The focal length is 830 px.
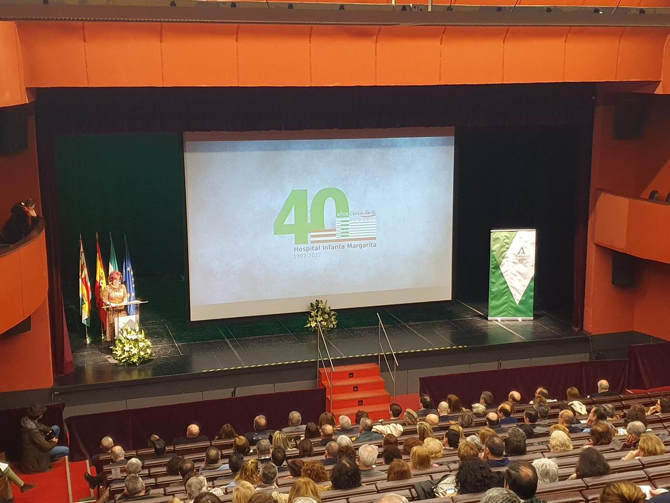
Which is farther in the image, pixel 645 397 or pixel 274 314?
pixel 274 314

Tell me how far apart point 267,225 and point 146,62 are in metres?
4.28

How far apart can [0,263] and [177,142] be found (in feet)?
29.6

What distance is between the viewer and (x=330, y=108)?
46.5ft

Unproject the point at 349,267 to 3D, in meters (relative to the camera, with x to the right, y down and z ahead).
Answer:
(0.27, 0.30, 15.50)

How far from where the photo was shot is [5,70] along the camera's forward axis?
10031 millimetres

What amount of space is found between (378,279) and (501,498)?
11302 mm

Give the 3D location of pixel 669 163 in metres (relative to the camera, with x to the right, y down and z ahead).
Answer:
(5.99, -1.57, 14.88)

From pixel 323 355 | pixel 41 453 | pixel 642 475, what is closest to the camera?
pixel 642 475

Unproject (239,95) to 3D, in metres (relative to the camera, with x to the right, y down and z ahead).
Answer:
(-1.56, -2.56, 13.66)

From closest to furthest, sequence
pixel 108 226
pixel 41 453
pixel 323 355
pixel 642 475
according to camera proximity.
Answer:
1. pixel 642 475
2. pixel 41 453
3. pixel 323 355
4. pixel 108 226

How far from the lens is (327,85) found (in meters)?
12.2

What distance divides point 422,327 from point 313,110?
14.9 feet

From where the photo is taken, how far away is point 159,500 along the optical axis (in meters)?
7.32

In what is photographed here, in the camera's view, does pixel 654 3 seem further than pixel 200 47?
Yes

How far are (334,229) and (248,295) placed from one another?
1963mm

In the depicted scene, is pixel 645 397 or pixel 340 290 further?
pixel 340 290

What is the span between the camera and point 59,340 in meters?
13.1

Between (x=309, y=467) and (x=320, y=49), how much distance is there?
22.9ft

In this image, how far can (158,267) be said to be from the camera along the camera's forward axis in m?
19.0

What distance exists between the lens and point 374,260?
1562 cm

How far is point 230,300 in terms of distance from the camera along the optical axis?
1497 centimetres

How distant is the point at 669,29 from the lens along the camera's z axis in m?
13.4
